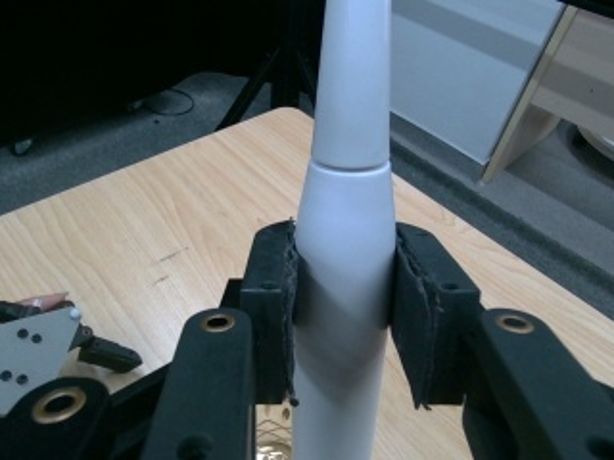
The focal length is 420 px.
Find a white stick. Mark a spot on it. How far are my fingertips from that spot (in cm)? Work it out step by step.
Where the fingertips would meet: at (337, 261), depth ≈ 11.2 cm
White stick: at (346, 219), depth ≈ 8.7 cm
Forward = object depth − fingertip depth = 8.7 − 11.2 = -2.5 cm
Right of the fingertips ≈ 0.0 cm
Down from the fingertips ≈ -1.1 cm
Total distance = √(forward² + right² + down²) = √((-2.5)² + 0.0² + (-1.1)²) = 2.7 cm
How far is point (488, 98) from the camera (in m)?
1.322
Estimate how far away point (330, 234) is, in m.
0.088
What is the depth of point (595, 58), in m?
1.084
